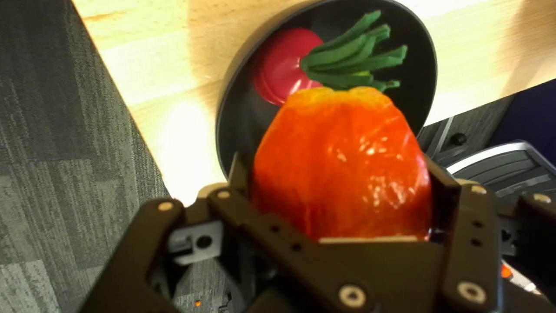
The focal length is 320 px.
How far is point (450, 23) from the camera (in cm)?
27.9
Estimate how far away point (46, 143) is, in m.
0.96
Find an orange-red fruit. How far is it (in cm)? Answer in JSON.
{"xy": [340, 176], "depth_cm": 11.6}
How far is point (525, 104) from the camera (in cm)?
156.0
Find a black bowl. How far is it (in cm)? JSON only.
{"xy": [327, 16], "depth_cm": 23.0}
